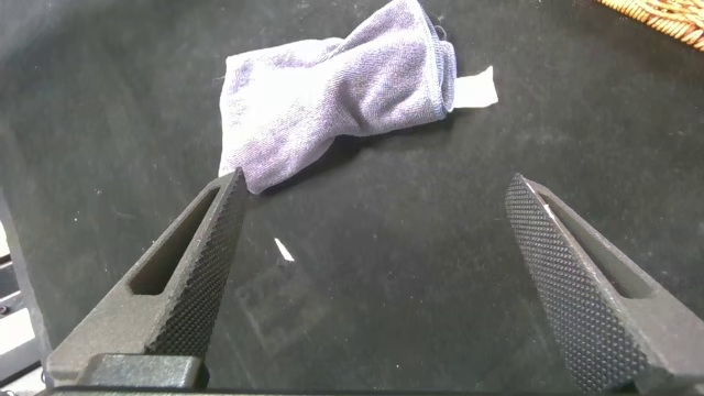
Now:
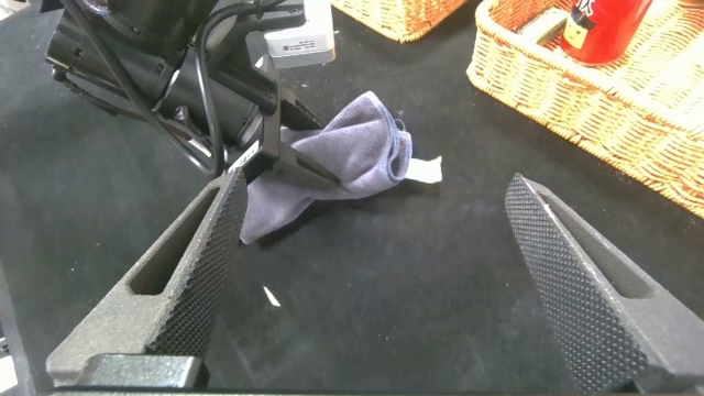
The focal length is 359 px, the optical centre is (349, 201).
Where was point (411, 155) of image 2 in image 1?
[456, 74]
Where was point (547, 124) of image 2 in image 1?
[648, 19]
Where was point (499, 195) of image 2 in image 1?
[573, 119]
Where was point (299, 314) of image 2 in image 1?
[316, 270]
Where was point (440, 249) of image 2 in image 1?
[491, 191]
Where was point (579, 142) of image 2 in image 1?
[697, 41]
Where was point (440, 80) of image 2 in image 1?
out of view
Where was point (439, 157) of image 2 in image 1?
[489, 69]
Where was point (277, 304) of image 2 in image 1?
[291, 258]
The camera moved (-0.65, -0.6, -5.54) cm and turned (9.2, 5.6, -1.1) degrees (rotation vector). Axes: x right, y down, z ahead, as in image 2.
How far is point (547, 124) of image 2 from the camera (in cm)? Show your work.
Match in image 1: (648, 19)
Lens distortion: small
With the camera's turn undone = (648, 19) rotated by (-9.2, -5.6, 1.1) degrees = (580, 101)
Shift in x = 580 - 547 = 33 px
Pixels from centre = 580 - 349 = 231 px
Depth = (focal length * move right - pixels from centre * move ahead) / shift = (359 * (-0.65) - 231 * (-5.54)) / 33 = (-233.35 - (-1279.74)) / 33 = 1046.39 / 33 = 31.7 cm
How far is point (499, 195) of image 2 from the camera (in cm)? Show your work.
Match in image 1: (573, 119)
Lens distortion: small
With the camera's turn undone = (573, 119) rotated by (-9.2, -5.6, 1.1) degrees = (524, 184)
Shift in x = 524 - 499 = 25 px
Pixels from centre = 524 - 349 = 175 px
Depth = (focal length * move right - pixels from centre * move ahead) / shift = (359 * (-0.65) - 175 * (-5.54)) / 25 = (-233.35 - (-969.5)) / 25 = 736.15 / 25 = 29.4 cm
